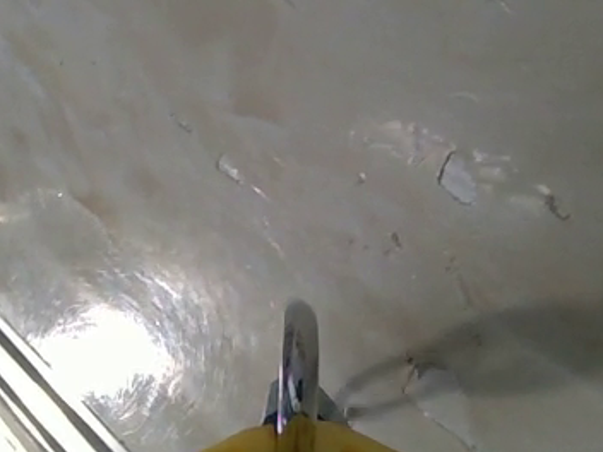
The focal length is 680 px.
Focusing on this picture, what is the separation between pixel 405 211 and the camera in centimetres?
11.6

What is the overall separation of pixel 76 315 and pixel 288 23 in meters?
0.14

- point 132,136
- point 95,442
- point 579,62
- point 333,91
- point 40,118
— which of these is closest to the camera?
point 579,62

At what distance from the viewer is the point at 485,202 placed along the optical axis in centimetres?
10.5

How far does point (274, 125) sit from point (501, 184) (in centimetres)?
4.7

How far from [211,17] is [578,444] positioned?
3.97 inches

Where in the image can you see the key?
(295,365)

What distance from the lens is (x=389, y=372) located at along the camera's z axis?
0.13 meters

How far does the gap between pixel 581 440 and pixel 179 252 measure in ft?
0.33

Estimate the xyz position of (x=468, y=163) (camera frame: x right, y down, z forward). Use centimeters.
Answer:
(2.6, -1.0, 10.5)

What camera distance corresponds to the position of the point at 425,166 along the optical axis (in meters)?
0.11

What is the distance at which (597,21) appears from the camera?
86 mm

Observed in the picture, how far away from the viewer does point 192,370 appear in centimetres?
17.9

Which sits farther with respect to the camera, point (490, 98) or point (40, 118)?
point (40, 118)

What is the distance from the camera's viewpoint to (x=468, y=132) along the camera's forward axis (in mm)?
103

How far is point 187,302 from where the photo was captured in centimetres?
17.1

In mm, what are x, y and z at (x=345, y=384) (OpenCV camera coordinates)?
(9, 33, 140)
